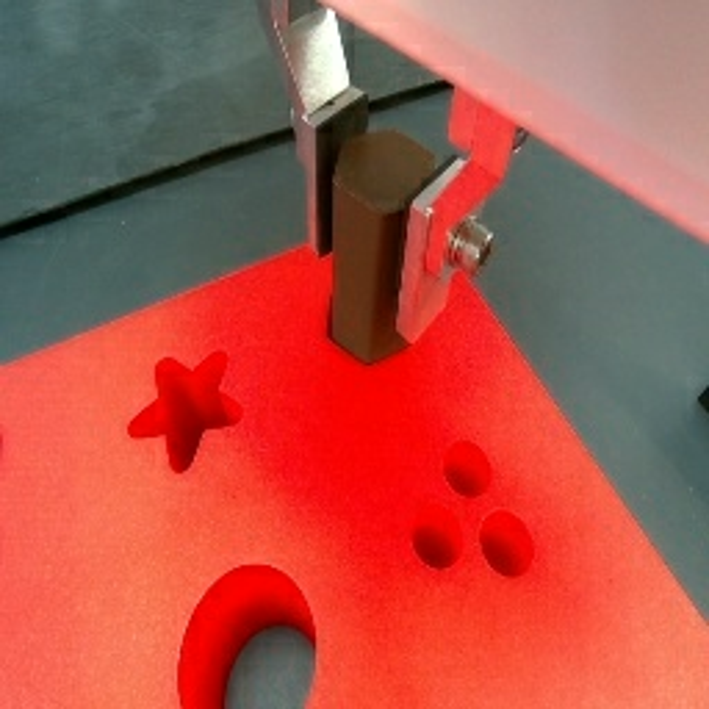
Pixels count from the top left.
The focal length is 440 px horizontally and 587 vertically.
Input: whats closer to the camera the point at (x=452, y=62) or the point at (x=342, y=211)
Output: The point at (x=452, y=62).
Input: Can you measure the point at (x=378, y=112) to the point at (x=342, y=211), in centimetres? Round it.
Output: Approx. 24 cm.
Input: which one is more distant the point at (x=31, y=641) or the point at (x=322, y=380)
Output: The point at (x=322, y=380).
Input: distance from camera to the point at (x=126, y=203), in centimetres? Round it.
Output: Approx. 29 cm.
